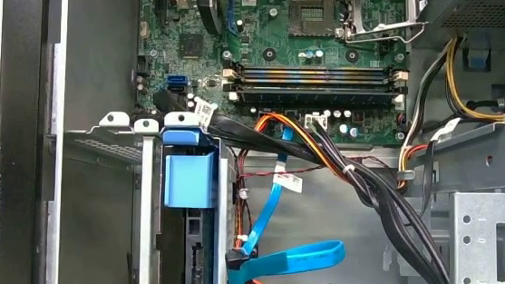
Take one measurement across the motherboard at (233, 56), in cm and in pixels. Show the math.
Physical span ≈ 24.1 cm
Endpoints: (138, 56), (406, 56)
Span in pixels = 406 - 138 = 268 px
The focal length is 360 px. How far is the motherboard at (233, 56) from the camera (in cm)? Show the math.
Depth = focal length × physical span / span in pixels = 360 × 24.1 / 268 = 32.4 cm
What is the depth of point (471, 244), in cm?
17.5
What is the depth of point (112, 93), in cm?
26.2
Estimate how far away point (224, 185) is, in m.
0.19
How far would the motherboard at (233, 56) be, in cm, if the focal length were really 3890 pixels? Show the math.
Depth = focal length × physical span / span in pixels = 3890 × 24.1 / 268 = 349.8 cm
